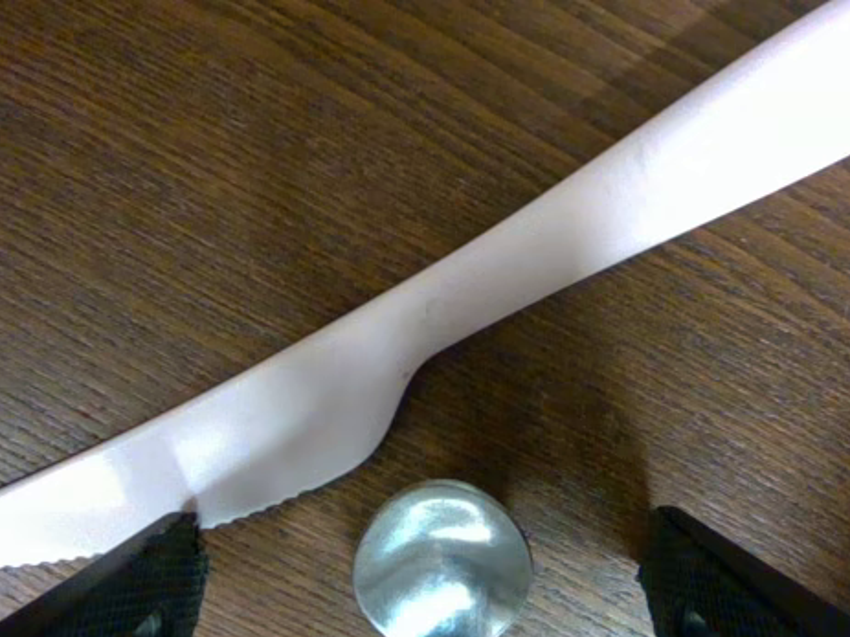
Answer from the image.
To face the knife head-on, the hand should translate 6.5 cm to the right and 6.8 cm up.
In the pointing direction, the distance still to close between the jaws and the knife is 3.0 cm.
